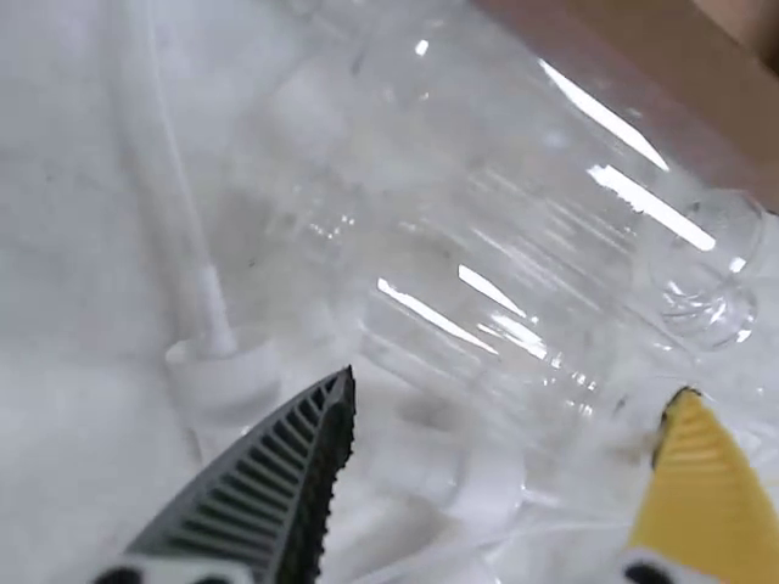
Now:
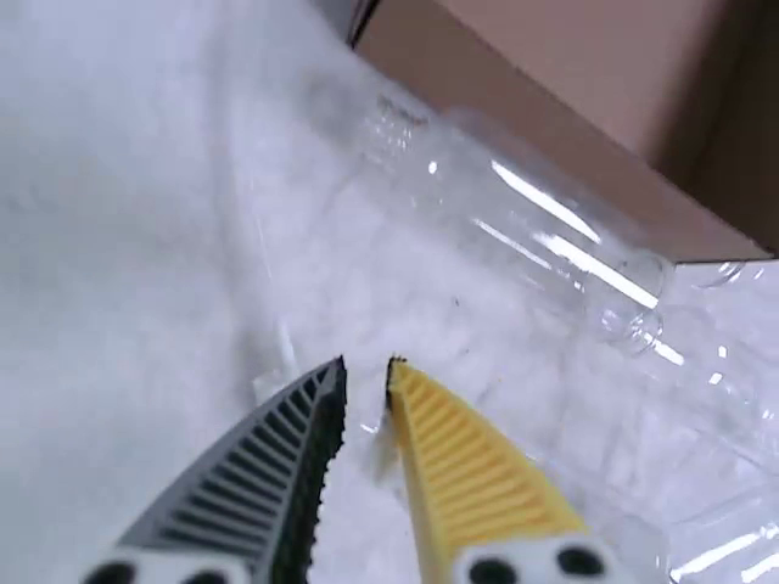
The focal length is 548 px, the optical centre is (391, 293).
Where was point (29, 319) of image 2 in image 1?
out of view
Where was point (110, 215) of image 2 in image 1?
out of view
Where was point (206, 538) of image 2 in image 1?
on the gripper
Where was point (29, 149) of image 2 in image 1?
out of view
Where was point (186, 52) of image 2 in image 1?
out of view
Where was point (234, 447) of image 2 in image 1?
on the gripper
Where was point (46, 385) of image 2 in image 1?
out of view
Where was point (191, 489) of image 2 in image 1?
on the gripper
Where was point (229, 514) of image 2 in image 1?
on the gripper
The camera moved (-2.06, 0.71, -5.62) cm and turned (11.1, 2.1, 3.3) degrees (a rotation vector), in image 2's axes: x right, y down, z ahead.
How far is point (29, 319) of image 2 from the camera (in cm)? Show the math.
Match in image 1: out of view, so can't triangulate
Depth by eye ≈ 16.5 cm
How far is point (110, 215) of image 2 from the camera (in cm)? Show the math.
Match in image 1: out of view, so can't triangulate
Depth by eye ≈ 17.2 cm
